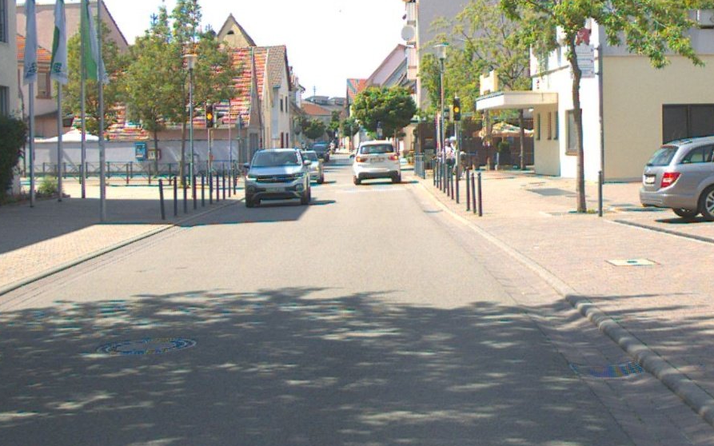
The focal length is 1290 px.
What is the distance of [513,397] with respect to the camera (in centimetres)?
777

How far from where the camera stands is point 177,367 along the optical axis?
8.99 metres

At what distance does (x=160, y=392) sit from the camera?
26.1ft

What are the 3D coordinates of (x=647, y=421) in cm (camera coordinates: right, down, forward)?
(163, 106, 721)

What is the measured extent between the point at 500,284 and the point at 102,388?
6.15 metres

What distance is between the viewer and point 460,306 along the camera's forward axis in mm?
11885

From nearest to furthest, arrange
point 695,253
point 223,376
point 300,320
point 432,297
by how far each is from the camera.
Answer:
1. point 223,376
2. point 300,320
3. point 432,297
4. point 695,253

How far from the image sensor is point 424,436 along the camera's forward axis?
22.2ft

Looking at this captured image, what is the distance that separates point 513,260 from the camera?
16267mm

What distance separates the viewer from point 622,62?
41.0 m

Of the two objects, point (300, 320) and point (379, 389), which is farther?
point (300, 320)

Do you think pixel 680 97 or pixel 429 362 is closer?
pixel 429 362

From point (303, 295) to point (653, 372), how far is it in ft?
15.6

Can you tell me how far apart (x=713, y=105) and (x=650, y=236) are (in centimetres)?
2396

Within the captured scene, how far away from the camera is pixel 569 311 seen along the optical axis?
11.7 m

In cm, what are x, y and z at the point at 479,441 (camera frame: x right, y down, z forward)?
(62, 106, 658)

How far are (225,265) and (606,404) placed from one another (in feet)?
29.1

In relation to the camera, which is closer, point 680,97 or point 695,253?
point 695,253

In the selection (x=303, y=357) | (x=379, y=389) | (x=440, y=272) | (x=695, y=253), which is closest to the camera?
(x=379, y=389)

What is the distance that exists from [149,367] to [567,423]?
3.23 metres

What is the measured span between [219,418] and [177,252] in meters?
11.3

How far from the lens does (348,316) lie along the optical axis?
11.2 meters

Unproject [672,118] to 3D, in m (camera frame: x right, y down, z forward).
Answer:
(10.24, -3.23, 41.28)
